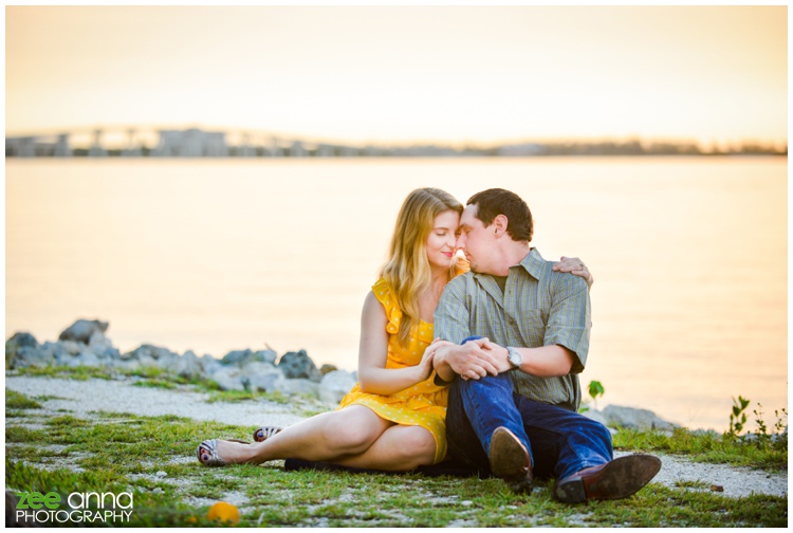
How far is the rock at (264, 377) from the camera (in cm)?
792.2
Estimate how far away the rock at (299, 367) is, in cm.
838.3
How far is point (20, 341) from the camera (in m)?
9.13
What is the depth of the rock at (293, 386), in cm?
775.8
